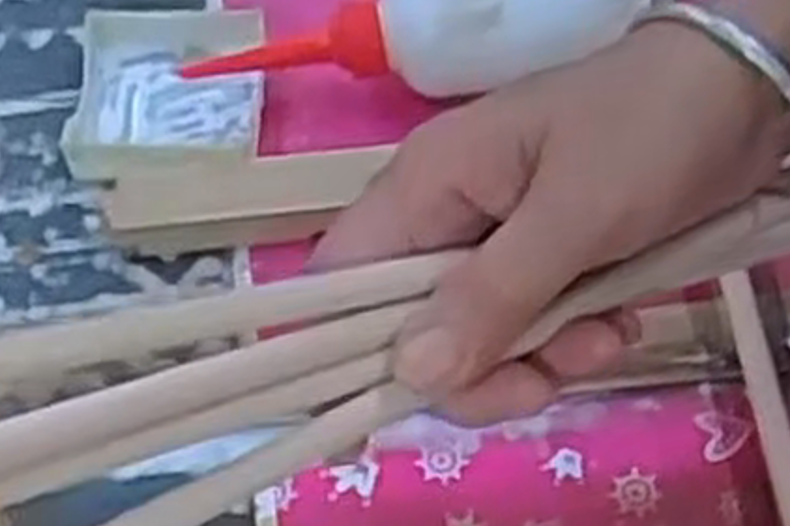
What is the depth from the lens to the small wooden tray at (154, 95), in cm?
57.1
